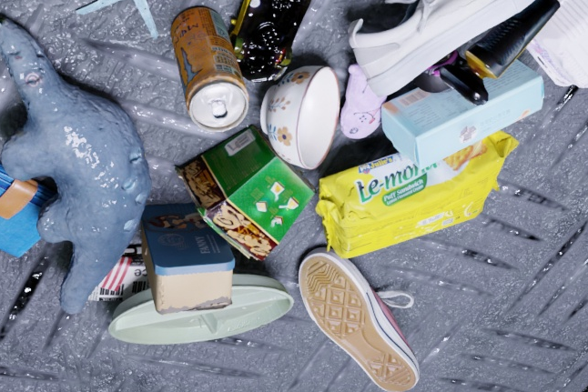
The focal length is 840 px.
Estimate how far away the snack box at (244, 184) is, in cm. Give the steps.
Edge pixels: (187, 161), (269, 253)
Actual size: about 14.1 cm
Size in pixels = sqrt((269 - 187)^2 + (253 - 161)^2) = 123 px
Distance = focal length * actual size / size in pixels = 840 * 14.1 / 123 = 96.3 cm
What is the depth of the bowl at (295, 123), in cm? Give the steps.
Edge pixels: (306, 66), (306, 170)
Actual size: about 11.4 cm
Size in pixels = 170 - 66 = 104 px
Distance = focal length * actual size / size in pixels = 840 * 11.4 / 104 = 92.1 cm
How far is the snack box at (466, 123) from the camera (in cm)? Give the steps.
Edge pixels: (390, 142), (536, 71)
Actual size: about 18.4 cm
Size in pixels = sqrt((536 - 390)^2 + (142 - 71)^2) = 162 px
Distance = focal length * actual size / size in pixels = 840 * 18.4 / 162 = 95.4 cm
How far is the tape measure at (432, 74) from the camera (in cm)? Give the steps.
Edge pixels: (416, 86), (461, 56)
Actual size: about 6.2 cm
Size in pixels = sqrt((461 - 416)^2 + (86 - 56)^2) = 54 px
Distance = focal length * actual size / size in pixels = 840 * 6.2 / 54 = 96.4 cm
